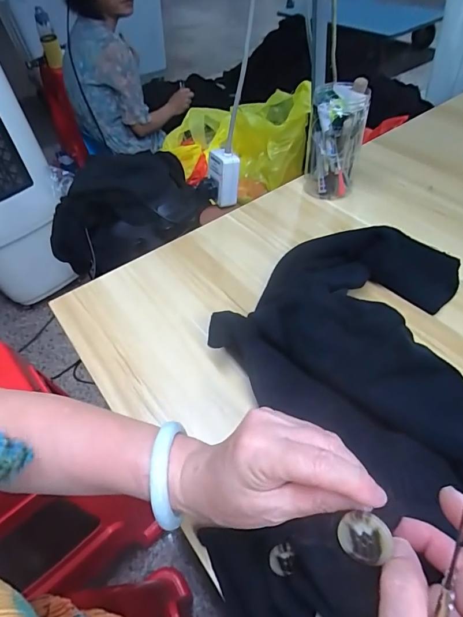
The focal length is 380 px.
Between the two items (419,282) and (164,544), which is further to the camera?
(164,544)

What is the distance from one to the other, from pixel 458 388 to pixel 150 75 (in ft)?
8.989

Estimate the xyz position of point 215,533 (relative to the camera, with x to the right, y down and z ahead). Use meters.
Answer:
(-0.014, 0.191, 0.325)

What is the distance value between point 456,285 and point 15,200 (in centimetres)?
117.0

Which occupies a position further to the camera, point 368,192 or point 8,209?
point 8,209

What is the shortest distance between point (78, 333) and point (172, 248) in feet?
0.616

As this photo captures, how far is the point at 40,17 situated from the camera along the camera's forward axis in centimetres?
160.8

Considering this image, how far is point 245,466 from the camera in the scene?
0.205 metres

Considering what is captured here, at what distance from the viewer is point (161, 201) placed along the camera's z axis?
2.421 feet

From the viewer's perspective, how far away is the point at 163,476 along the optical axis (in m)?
0.248

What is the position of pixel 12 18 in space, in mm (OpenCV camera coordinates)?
(-1157, -1533, 2026)

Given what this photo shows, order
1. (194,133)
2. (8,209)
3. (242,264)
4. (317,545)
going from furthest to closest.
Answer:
(8,209) > (194,133) > (242,264) > (317,545)

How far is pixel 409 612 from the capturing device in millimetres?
164

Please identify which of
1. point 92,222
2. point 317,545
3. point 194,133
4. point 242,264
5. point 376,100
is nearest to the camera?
point 317,545

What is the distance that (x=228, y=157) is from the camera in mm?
650

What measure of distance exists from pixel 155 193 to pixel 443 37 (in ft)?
7.034

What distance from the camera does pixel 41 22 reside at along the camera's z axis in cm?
163.5

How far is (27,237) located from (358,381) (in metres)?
1.174

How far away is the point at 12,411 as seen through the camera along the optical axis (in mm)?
288

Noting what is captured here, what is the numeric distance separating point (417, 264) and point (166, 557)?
0.896 m

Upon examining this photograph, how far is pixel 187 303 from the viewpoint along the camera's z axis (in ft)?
1.674

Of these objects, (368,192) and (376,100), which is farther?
(376,100)

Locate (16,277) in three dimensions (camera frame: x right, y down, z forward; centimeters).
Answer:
(-72.6, -10.6, 129.5)
